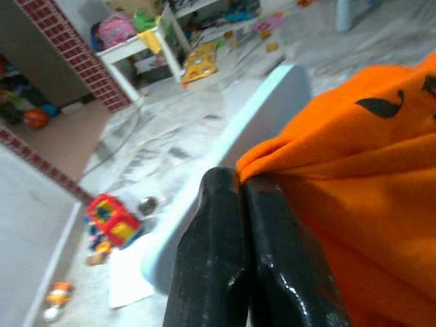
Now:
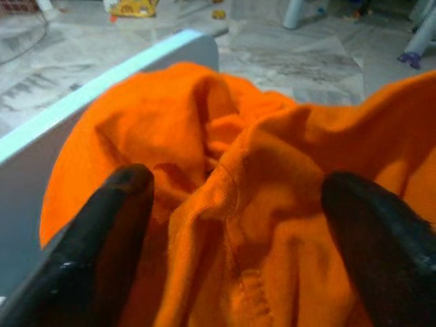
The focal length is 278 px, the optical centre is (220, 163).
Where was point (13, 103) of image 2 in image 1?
[132, 177]
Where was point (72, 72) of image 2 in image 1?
[166, 139]
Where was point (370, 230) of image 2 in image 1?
on the gripper
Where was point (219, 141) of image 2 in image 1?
hidden
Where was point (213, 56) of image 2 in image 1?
[300, 80]
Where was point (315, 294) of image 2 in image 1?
out of view
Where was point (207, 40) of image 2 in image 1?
[292, 69]
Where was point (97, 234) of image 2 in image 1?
on the gripper
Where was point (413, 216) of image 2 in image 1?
on the gripper
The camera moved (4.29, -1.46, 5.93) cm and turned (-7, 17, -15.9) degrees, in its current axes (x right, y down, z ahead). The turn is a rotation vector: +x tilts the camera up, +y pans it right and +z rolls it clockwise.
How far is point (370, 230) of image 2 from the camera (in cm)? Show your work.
Same point in image 1: it moves with the camera, so can't triangulate
Estimated depth ≈ 7.3 cm
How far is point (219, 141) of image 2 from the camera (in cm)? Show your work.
Same point in image 1: hidden, so can't triangulate
Estimated depth ≈ 11.3 cm
